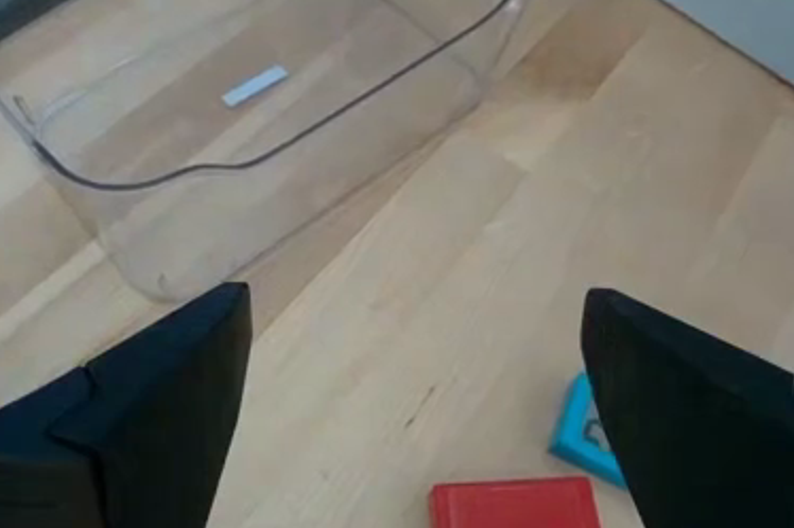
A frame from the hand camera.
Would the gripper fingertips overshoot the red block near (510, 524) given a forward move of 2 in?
No

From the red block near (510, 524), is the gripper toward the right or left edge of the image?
Left

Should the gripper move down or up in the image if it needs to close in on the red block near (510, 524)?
Down

